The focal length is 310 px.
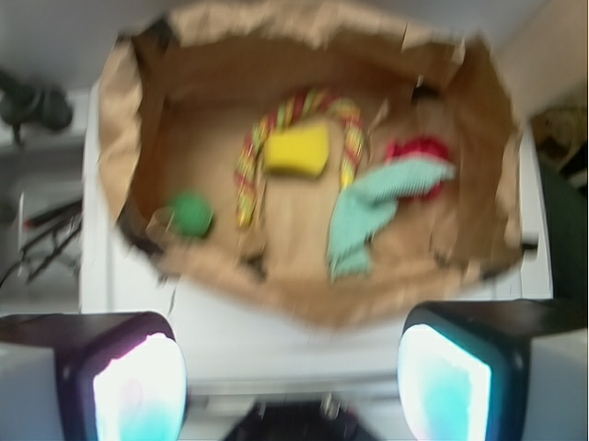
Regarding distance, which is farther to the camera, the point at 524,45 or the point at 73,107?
the point at 73,107

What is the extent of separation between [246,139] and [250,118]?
0.112 ft

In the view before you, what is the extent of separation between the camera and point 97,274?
28.6cm

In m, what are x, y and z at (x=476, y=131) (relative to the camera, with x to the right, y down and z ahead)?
(0.154, -0.073, 0.229)

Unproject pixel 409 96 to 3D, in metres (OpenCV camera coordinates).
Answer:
(0.132, -0.131, 0.301)

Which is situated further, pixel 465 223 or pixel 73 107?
pixel 73 107

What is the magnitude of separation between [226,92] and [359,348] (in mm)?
272

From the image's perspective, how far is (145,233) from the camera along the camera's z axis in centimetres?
17.0

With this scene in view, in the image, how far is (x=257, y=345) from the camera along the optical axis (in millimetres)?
276

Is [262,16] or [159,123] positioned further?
[159,123]

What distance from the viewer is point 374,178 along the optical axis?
253mm

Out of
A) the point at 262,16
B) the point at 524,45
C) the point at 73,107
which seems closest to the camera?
the point at 262,16

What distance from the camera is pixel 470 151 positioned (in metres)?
0.250

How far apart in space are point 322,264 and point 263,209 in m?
0.076

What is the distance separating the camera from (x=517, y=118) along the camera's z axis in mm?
169

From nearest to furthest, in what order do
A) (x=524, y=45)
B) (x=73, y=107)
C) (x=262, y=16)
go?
(x=262, y=16)
(x=524, y=45)
(x=73, y=107)

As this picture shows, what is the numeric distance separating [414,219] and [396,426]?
191 millimetres

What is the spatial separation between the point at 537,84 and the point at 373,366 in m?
0.303

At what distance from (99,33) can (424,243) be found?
0.368 m

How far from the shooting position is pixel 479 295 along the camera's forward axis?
0.900 feet

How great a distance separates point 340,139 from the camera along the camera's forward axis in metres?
0.299

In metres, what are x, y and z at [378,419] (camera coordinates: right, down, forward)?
(0.089, 0.175, 0.262)

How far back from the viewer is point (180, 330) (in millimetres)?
279
